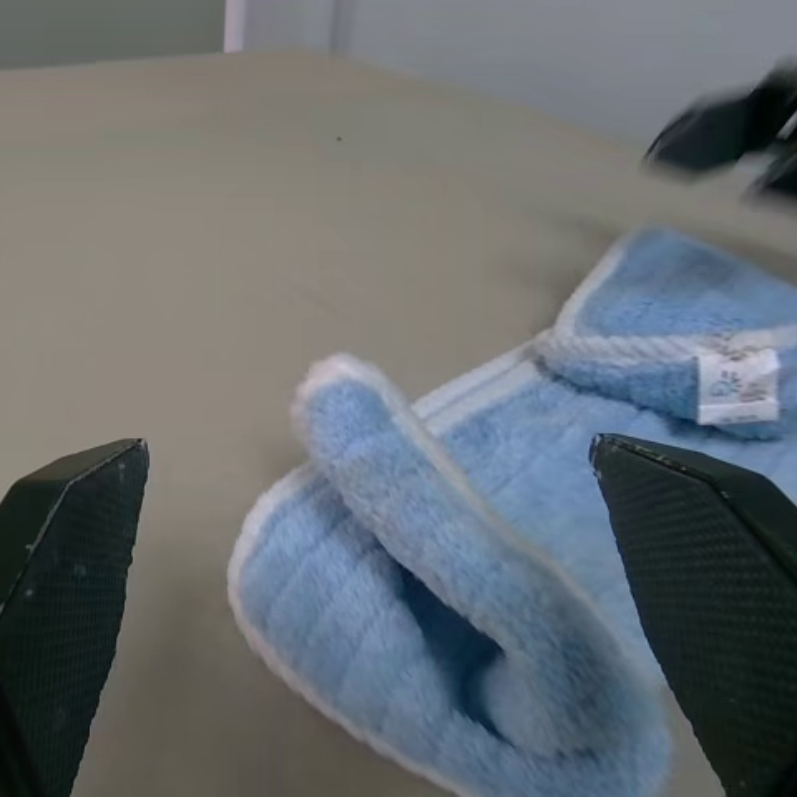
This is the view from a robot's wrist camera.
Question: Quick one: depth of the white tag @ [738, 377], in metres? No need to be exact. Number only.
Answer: 0.22

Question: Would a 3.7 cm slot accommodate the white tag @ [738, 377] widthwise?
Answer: yes

